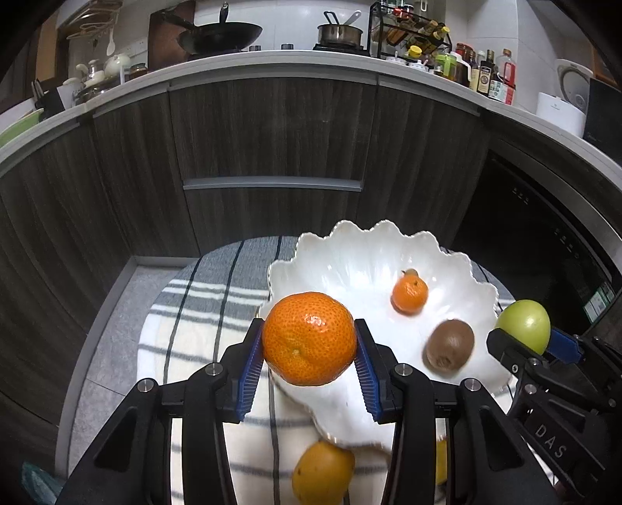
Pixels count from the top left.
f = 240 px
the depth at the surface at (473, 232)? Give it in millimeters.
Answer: Around 670 millimeters.
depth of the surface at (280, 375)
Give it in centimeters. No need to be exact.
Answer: Around 10 centimeters.
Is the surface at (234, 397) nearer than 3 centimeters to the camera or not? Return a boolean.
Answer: False
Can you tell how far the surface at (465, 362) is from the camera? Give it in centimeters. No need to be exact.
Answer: Around 20 centimeters.
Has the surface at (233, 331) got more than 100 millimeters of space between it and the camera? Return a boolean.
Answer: True
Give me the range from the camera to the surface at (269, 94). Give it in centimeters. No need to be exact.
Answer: Around 51 centimeters.
